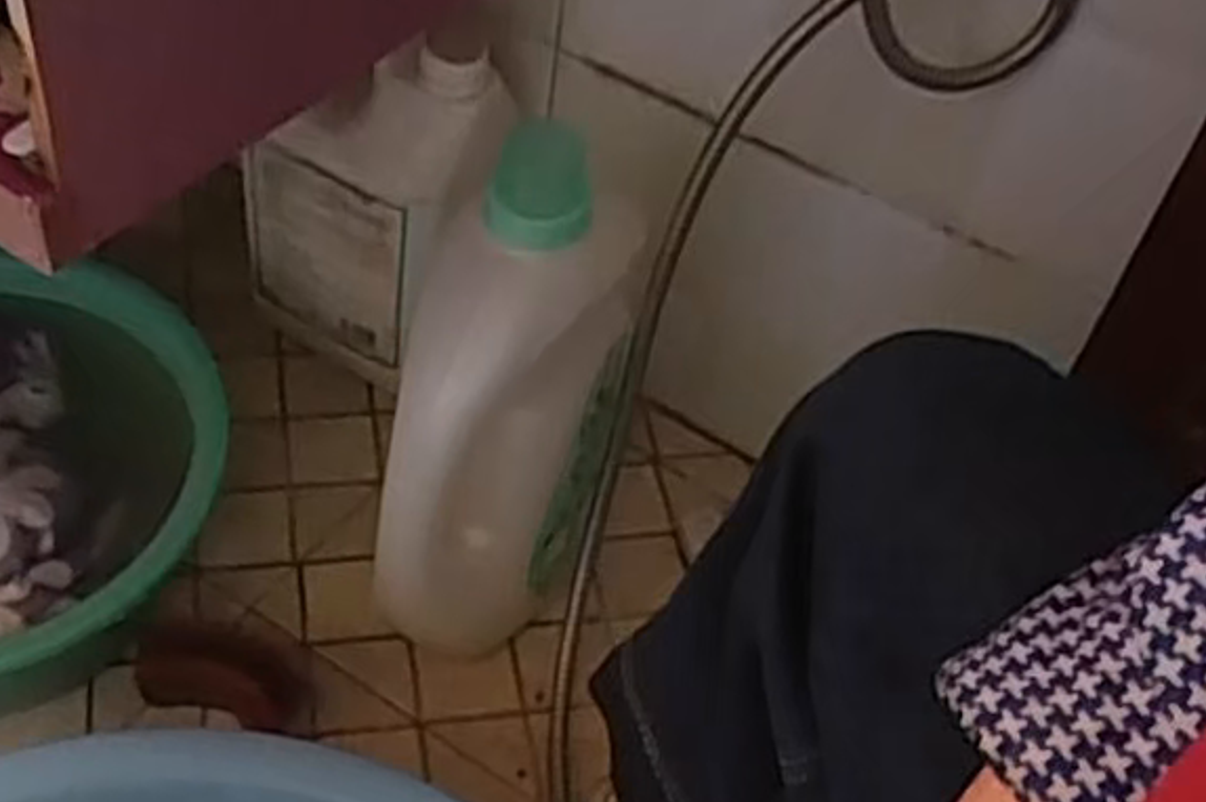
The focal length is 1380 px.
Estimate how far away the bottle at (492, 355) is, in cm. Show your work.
Edge pixels: (567, 125), (434, 655)
Real size ≈ 34.0 cm
Size in the image = √((567 − 434)² + (655 − 125)²) = 546 px
Distance = focal length × real size / size in the image = 1380 × 34.0 / 546 = 85.9 cm
